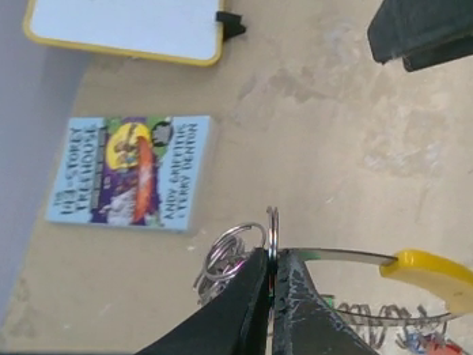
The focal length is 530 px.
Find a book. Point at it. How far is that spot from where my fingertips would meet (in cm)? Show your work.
Where the fingertips would meet: at (276, 262), depth ≈ 14.8 cm
Book: at (131, 169), depth ≈ 60.1 cm
Ahead = object depth - fingertip depth = 60.1 - 14.8 = 45.3 cm
Right of the fingertips ≈ -19.1 cm
Down from the fingertips ≈ -2.9 cm
Distance = sqrt(ahead^2 + right^2 + down^2) = sqrt(45.3^2 + (-19.1)^2 + (-2.9)^2) = 49.2 cm
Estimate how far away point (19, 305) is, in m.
0.60
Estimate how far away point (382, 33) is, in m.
0.18
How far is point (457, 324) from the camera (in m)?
0.45
